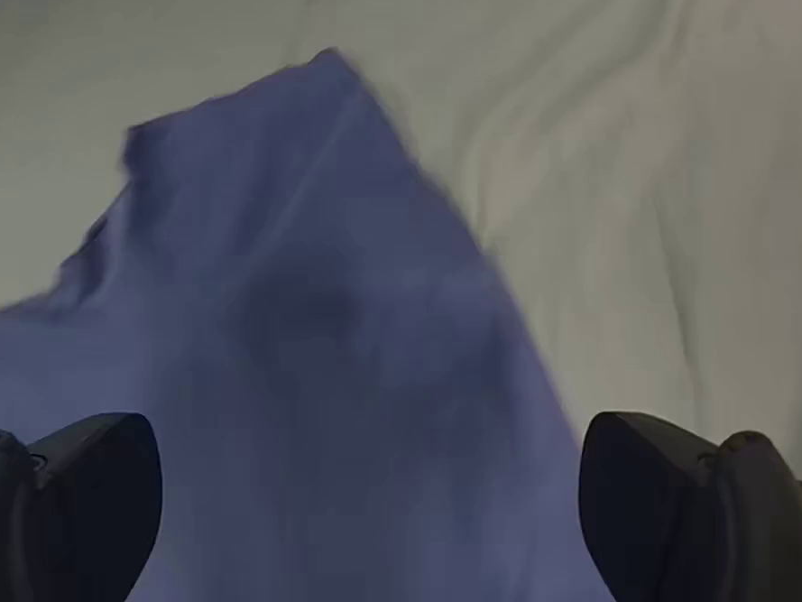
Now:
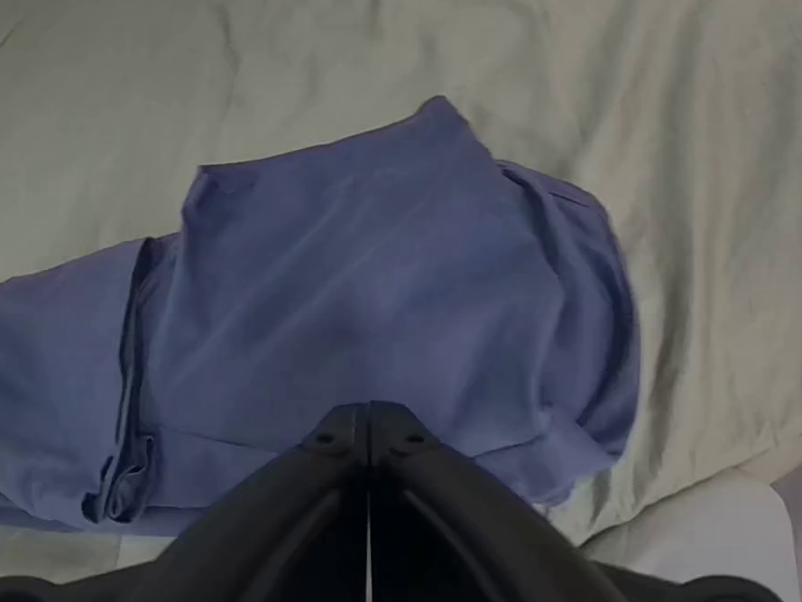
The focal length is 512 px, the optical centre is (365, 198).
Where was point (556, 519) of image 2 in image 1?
out of view
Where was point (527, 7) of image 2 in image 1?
[675, 377]
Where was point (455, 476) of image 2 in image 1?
on the gripper
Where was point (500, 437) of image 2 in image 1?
out of view
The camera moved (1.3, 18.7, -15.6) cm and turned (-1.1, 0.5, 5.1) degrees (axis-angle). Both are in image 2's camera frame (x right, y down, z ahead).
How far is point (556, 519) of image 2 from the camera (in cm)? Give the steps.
In image 1: out of view, so can't triangulate
Depth ≈ 15.9 cm
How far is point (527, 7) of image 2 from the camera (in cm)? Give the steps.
In image 1: (675, 377)
Lens distortion: too large to triangulate
Depth ≈ 32.7 cm
